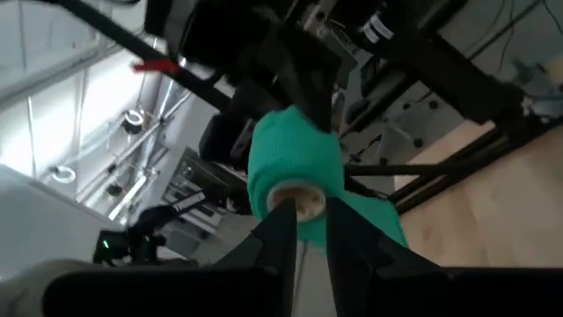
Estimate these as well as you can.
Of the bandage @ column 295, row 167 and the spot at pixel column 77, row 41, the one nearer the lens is the bandage @ column 295, row 167.
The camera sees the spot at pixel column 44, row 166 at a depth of 3.5 m.
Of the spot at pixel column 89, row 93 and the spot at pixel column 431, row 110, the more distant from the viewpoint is the spot at pixel column 89, row 93.
